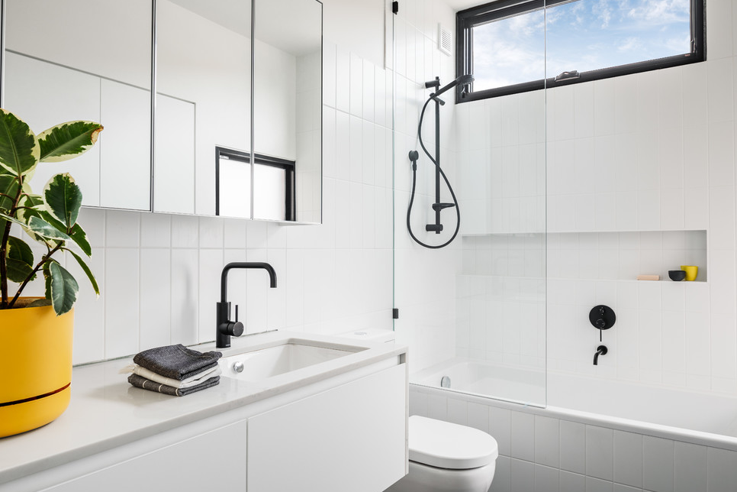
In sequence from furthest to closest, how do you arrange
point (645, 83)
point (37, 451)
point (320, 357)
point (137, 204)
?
point (645, 83) > point (320, 357) > point (137, 204) > point (37, 451)

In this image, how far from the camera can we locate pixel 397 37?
2524mm

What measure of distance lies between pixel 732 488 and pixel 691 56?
212cm

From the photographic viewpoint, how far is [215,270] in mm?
1563

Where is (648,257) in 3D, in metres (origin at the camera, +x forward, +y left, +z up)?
(2.74, -1.57, -0.07)

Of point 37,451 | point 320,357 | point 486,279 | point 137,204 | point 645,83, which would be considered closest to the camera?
point 37,451

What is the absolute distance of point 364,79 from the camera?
2307mm

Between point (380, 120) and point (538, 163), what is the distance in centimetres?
78

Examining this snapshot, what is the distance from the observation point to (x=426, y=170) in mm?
2425

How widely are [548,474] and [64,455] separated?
1834mm

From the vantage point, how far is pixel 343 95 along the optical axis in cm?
218

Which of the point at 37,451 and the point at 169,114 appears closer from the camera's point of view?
the point at 37,451

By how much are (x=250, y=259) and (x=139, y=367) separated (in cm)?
71

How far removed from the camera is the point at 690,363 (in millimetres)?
2587

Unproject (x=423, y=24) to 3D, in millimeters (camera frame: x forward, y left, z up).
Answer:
(2642, -294, 1197)

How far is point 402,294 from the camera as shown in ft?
8.18

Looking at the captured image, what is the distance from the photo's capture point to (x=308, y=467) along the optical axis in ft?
3.64

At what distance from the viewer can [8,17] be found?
1027 mm

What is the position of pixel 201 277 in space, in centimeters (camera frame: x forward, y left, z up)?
(152, 52, -10)

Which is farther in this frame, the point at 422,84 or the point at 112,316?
the point at 422,84

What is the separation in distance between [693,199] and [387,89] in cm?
170

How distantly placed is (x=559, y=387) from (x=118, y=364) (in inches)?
94.4
